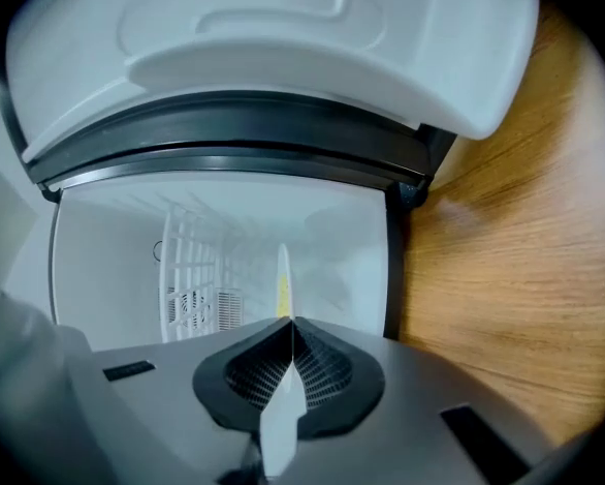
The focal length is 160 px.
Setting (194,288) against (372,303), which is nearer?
(372,303)

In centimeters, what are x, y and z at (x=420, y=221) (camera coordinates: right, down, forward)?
(12.8, -2.3, 14.8)

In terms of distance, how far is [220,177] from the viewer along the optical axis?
0.109m

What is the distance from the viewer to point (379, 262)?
0.138 m

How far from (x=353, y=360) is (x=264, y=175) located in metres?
0.130

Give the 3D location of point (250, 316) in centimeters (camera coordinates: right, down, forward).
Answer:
(-10.8, 15.5, 29.6)

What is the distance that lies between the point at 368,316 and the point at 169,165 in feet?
0.711

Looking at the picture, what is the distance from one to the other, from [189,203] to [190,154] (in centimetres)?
8.5

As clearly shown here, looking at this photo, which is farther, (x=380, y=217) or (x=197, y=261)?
(x=197, y=261)

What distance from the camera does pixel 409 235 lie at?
16.3cm

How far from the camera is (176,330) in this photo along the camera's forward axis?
5.25 inches

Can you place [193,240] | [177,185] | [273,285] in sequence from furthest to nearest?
[273,285] > [193,240] > [177,185]

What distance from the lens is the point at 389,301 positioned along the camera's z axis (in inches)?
5.18

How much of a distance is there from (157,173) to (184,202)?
0.149 feet

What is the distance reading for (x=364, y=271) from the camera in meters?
0.149

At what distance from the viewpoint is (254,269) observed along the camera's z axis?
0.309 metres

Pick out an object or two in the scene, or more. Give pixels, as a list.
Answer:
- plate (282, 278)

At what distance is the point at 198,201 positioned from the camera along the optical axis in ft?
0.458
